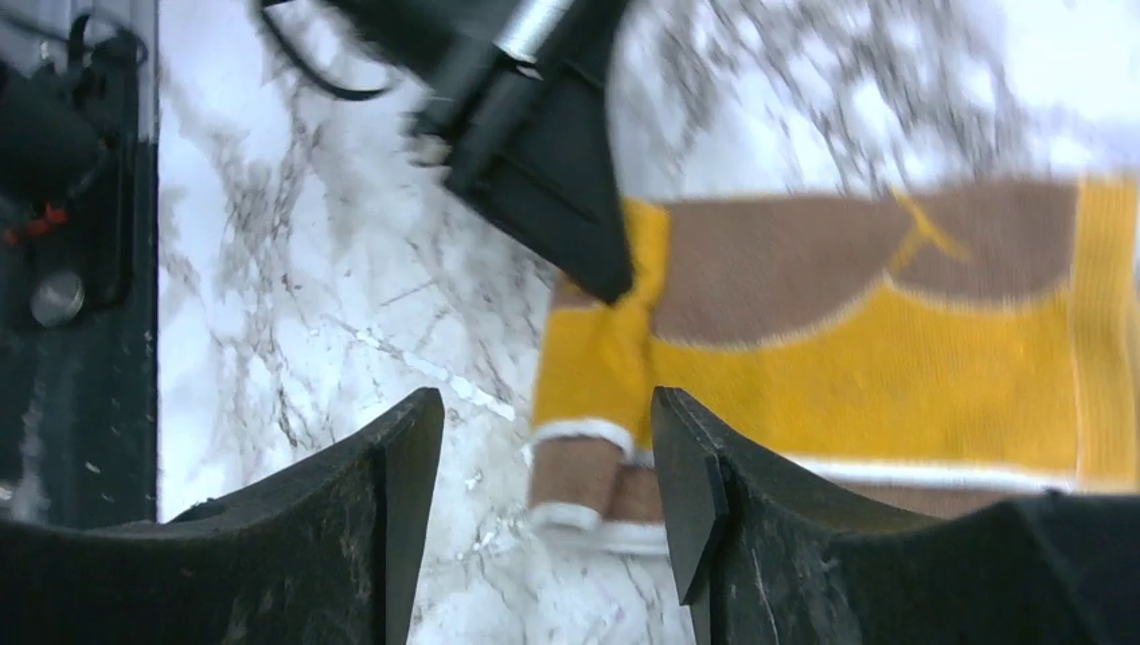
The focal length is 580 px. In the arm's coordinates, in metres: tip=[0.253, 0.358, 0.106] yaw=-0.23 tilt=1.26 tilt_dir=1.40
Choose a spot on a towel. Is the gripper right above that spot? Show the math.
Towel: at (900, 329)
Where the gripper would land: (582, 439)
Error right in the image ≈ 0.117 m
Error up in the image ≈ 0.039 m
Image right, in the arm's axes = (cos(yaw), sin(yaw)) = (cos(-0.23), sin(-0.23)) = (0.974, -0.228)
Image up, in the arm's axes = (-sin(yaw), cos(yaw)) = (0.228, 0.974)
Move = error right · image right + error up · image up = 0.117 · (0.974, -0.228) + 0.039 · (0.228, 0.974) = (0.123, 0.011) m
Target = tip + move = (0.253, 0.358) + (0.123, 0.011) = (0.376, 0.369) m
Length of the move = √(0.123² + 0.011²) = 0.123 m
Lined up (within 0.02 m)? 0.123 ≥ 0.02, so no
